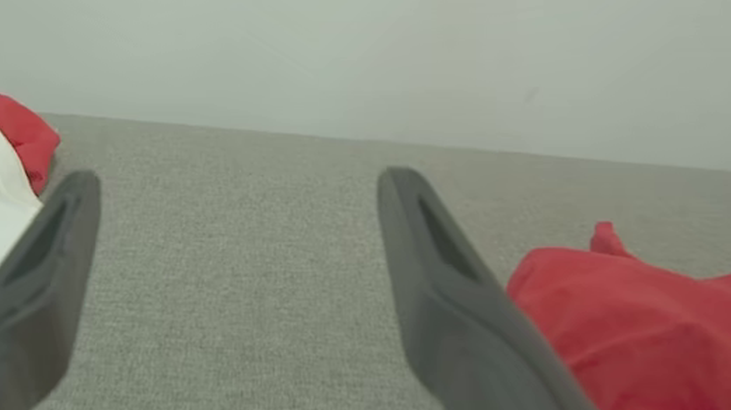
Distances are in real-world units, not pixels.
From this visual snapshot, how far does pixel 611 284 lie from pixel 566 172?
0.270 meters

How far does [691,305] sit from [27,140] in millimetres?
335

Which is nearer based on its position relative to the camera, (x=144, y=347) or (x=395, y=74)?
(x=144, y=347)

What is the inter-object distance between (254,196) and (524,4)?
14.94 inches

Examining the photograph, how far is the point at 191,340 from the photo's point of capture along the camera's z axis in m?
0.286

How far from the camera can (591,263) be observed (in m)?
0.273

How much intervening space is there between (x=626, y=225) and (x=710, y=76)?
1.159 ft

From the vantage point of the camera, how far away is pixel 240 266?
33.5cm

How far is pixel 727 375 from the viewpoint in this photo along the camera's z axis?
0.230 m

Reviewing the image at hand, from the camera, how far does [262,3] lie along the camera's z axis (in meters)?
0.616

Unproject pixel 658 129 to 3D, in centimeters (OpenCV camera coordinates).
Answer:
(29.1, -7.8, 73.7)

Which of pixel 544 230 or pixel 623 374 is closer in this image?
pixel 623 374

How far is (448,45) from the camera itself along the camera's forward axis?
66.4cm

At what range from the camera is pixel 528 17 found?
0.664 m

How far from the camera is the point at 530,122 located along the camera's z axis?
28.07 inches

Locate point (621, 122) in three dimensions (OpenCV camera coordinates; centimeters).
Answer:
(25.2, -8.4, 72.6)

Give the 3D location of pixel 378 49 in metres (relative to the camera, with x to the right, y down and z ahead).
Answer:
(0.013, -0.149, 0.654)

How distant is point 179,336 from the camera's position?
0.944ft

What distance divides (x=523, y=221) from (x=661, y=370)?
0.200m

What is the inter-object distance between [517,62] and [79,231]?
63.6cm

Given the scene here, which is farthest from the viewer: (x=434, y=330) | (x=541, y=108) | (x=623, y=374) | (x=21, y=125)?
(x=541, y=108)

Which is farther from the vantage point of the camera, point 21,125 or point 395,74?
point 395,74

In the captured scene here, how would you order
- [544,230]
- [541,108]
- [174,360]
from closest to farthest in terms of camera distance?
1. [174,360]
2. [544,230]
3. [541,108]
